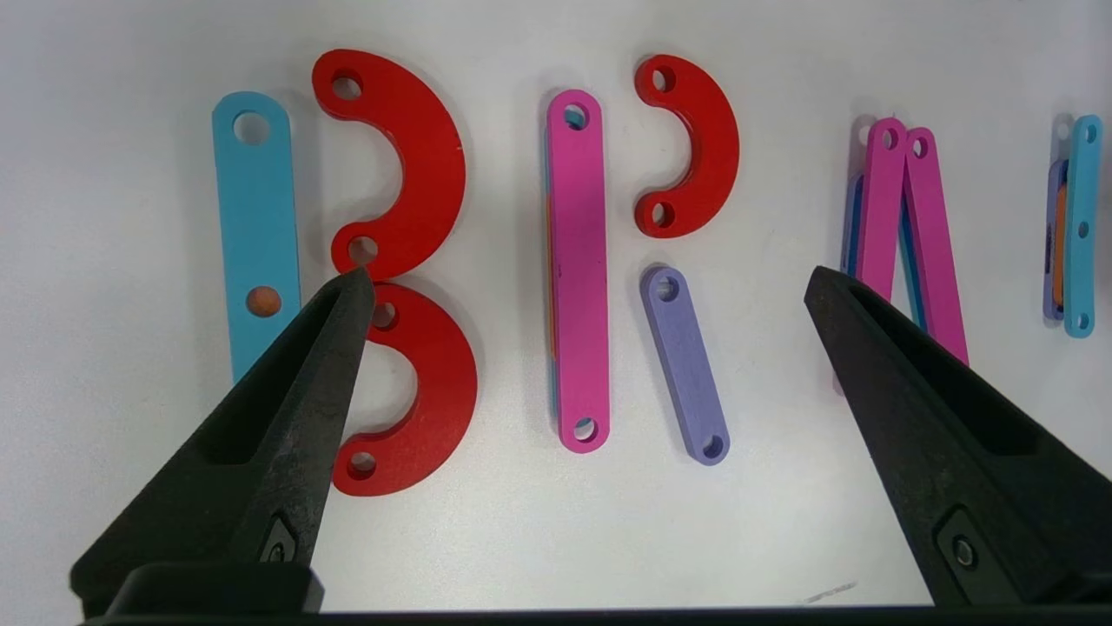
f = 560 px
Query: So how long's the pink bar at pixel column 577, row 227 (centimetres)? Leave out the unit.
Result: 13.2
